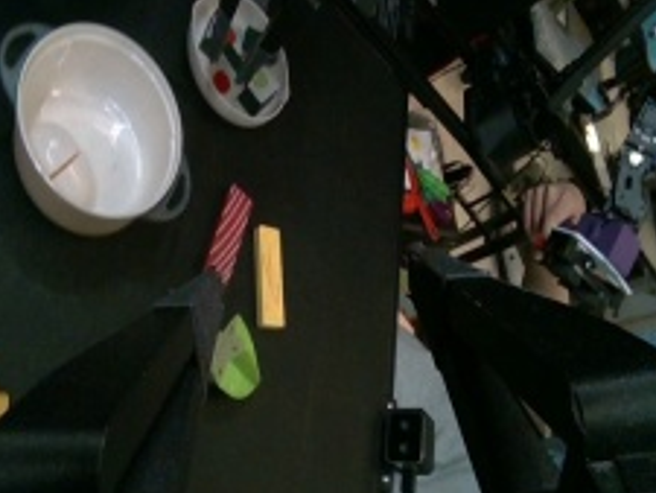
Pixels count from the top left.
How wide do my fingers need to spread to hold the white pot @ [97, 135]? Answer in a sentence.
My estimate is 11.8 cm.
